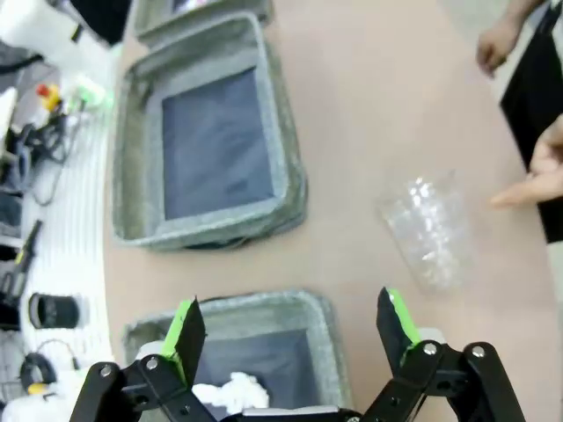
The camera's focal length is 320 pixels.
further back: the spot at (222,396) or the spot at (354,166): The spot at (354,166)
depth of the cup @ (428,230): 33.4 cm
the cup @ (428,230) to the spot at (124,337) dist: 35.5 cm
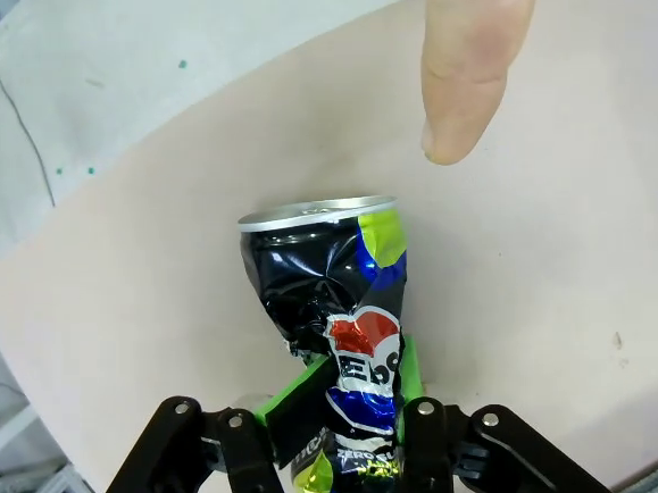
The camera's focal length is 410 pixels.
further back: the floor @ (142,69) or the spot at (431,316): The floor @ (142,69)
depth of the spot at (191,180): 15.9 cm
the floor @ (142,69) to the spot at (1,227) dist: 82.3 cm
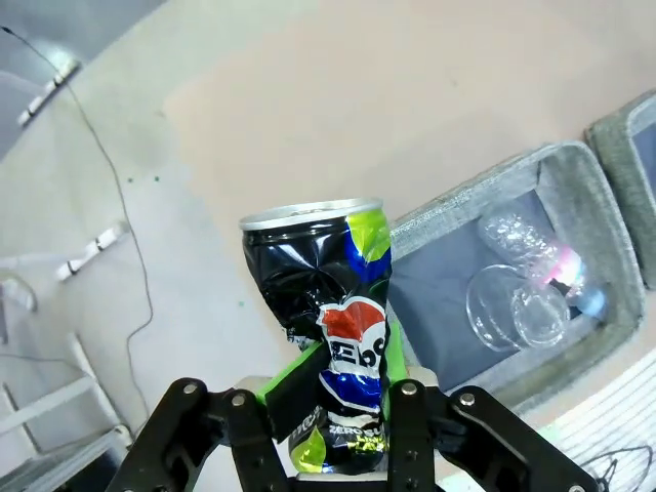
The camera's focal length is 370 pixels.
further back: the spot at (418,436) or the spot at (125,198): The spot at (125,198)
depth of the crushed dark multicoloured can @ (319,257): 11.1 cm
the spot at (302,46) to the crushed dark multicoloured can @ (319,257) dist: 37.7 cm
